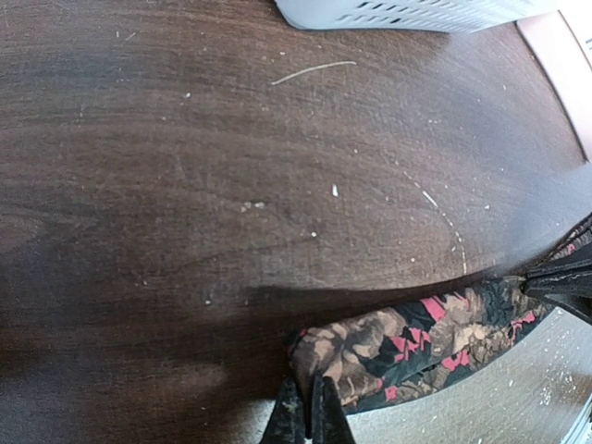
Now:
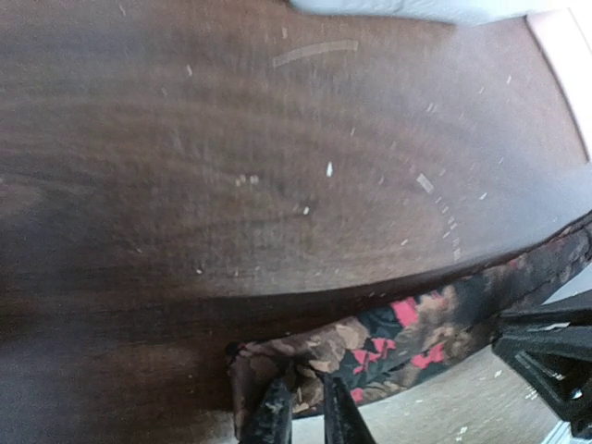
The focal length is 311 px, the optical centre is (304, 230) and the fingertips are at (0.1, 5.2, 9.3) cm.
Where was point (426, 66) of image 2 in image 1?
[424, 79]
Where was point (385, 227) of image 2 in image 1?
[393, 245]
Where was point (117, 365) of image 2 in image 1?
[128, 400]
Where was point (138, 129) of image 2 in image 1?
[138, 157]
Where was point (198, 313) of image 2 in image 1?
[209, 344]
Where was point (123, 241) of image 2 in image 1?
[128, 274]
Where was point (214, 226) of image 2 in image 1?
[221, 254]
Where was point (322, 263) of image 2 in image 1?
[332, 286]
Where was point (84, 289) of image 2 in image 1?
[90, 323]
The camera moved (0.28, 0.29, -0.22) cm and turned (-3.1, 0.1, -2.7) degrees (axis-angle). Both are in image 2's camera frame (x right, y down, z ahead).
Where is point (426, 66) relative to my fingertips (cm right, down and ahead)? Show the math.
Match in image 1: (424, 79)
Lens distortion: too large to triangulate
Depth by eye: about 17.3 cm
Right of the camera: about 8.0 cm
Down from the camera: about -10.7 cm
Offset = (right, down, depth) - fingertips = (8.0, -10.7, 17.3) - (0.1, 5.2, 9.3) = (7.9, -15.9, 8.0) cm
Between the fingers? no
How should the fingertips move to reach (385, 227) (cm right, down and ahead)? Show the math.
Match in image 1: (393, 245)
Lens distortion: small
Corrected for the turn = (393, 245) rotated by (3.1, -0.1, 2.7) degrees = (392, 232)
Disparity in x = 392 - 385 = 7 px, too small to triangulate
Depth by eye: about 14.2 cm
Right of the camera = (x - centre x) * depth / focal length = (385 - 304) * 14.2 / 311 = 3.7 cm
Down from the camera = (y - centre y) * depth / focal length = (227 - 230) * 14.2 / 311 = -0.1 cm
Offset = (right, down, depth) - fingertips = (3.7, -0.1, 14.2) - (0.1, 5.2, 9.3) = (3.6, -5.3, 4.9) cm
Between the fingers? no
